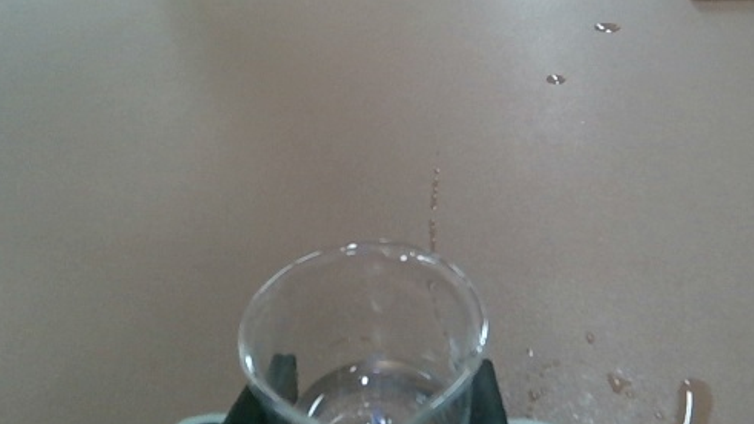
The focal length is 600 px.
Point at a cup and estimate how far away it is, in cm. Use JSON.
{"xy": [363, 338], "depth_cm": 18.2}
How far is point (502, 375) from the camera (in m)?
0.18
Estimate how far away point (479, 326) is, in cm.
18.7
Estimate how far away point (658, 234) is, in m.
0.22
